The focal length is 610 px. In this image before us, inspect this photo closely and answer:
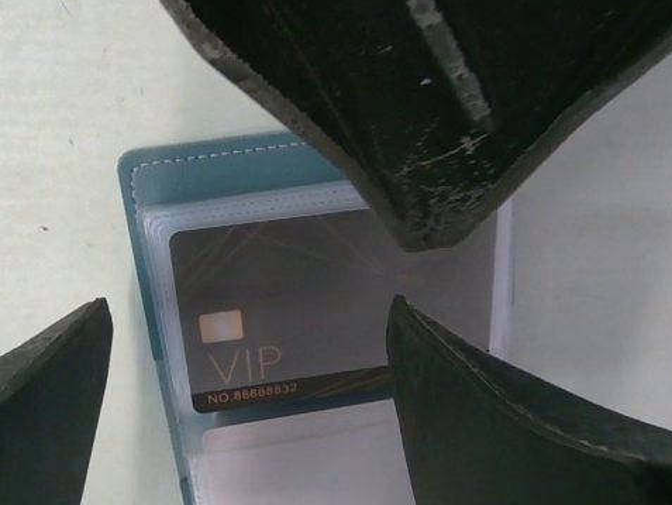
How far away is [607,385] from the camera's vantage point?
211 millimetres

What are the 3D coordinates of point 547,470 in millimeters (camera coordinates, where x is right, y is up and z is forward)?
(24, -25, 73)

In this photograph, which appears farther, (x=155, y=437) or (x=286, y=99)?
(x=155, y=437)

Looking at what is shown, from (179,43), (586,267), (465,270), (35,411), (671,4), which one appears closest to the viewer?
(671,4)

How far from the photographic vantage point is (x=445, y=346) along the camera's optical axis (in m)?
0.113

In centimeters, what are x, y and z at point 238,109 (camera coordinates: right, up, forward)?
(-2.5, 3.7, 15.3)

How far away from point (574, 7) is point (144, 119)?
0.346ft

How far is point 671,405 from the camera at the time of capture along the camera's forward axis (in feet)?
0.721

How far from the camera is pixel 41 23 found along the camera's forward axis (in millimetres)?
135

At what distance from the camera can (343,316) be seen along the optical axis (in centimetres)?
16.5

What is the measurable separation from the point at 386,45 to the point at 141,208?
8.8cm

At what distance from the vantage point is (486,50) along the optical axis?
8.1cm

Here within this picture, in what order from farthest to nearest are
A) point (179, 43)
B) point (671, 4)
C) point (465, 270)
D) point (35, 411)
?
point (465, 270)
point (179, 43)
point (35, 411)
point (671, 4)

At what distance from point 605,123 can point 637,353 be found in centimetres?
7.7

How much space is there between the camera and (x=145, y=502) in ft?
0.603

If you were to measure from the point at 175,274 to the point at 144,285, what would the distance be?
0.047 ft

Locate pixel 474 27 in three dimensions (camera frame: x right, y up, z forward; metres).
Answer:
(0.017, 0.028, 0.078)

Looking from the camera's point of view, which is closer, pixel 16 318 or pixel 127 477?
pixel 16 318

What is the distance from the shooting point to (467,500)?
98mm

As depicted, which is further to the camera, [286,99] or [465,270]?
[465,270]

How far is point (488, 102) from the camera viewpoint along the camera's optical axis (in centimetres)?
8.8

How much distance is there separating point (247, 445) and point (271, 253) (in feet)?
0.179

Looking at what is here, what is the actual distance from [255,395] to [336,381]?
0.022 metres
